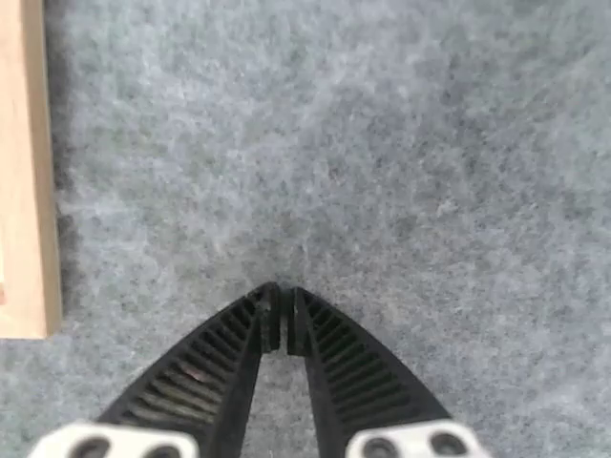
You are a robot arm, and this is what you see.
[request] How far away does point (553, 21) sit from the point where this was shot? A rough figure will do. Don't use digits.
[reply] one hundred four millimetres
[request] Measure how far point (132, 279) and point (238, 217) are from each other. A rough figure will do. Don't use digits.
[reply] thirty-three millimetres
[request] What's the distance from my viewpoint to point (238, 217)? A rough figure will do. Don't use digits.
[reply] one hundred twelve millimetres
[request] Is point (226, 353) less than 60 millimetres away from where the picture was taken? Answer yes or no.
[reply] no
